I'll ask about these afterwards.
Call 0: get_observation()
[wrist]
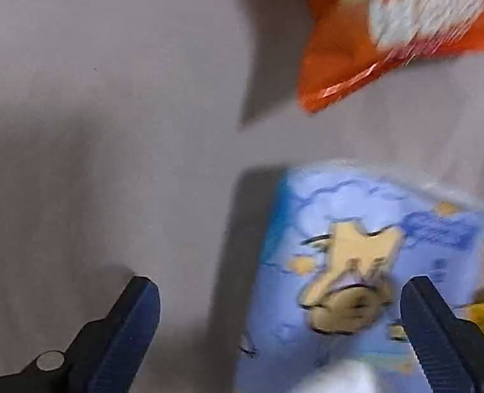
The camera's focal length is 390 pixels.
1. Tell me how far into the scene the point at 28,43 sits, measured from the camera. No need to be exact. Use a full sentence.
The point at 28,43 sits 10 cm from the camera.
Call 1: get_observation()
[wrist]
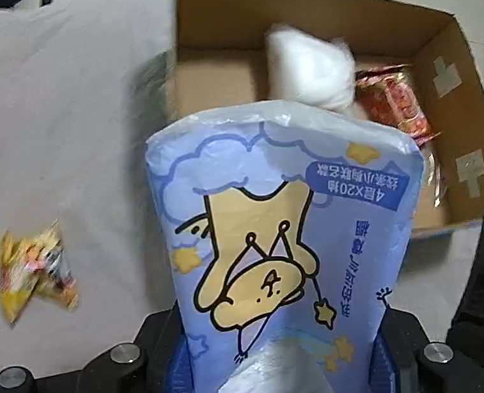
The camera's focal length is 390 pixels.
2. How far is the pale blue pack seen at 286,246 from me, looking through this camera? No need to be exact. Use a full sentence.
The depth of the pale blue pack seen at 286,246 is 9 cm.
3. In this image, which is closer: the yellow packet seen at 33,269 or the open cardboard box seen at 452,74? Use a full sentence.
Of the yellow packet seen at 33,269 and the open cardboard box seen at 452,74, the camera is closer to the yellow packet.
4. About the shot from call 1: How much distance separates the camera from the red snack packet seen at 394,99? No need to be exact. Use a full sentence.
The scene depth at the red snack packet seen at 394,99 is 42 cm.
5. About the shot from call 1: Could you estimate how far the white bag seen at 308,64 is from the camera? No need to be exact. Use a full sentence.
Seen from the camera, the white bag seen at 308,64 lies at a depth of 38 cm.
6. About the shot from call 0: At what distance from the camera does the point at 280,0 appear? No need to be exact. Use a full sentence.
The point at 280,0 lies at roughly 11 cm from the camera.
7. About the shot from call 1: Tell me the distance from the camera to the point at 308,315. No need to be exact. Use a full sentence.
The camera is separated from the point at 308,315 by 9 cm.
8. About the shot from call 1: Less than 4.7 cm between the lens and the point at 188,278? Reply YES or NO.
NO
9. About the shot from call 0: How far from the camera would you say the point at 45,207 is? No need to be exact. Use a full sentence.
The camera sees the point at 45,207 at a depth of 11 cm.
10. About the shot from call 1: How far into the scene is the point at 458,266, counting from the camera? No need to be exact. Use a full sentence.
The distance between the lens and the point at 458,266 is 43 cm.
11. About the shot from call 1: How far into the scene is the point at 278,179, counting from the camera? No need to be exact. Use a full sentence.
The point at 278,179 appears at a camera distance of 8 cm.
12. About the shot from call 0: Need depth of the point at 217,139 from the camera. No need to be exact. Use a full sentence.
The estimated depth of the point at 217,139 from the camera is 11 cm.
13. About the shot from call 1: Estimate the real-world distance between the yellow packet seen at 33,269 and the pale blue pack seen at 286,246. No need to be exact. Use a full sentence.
The real-world distance between the yellow packet seen at 33,269 and the pale blue pack seen at 286,246 is approximately 32 cm.
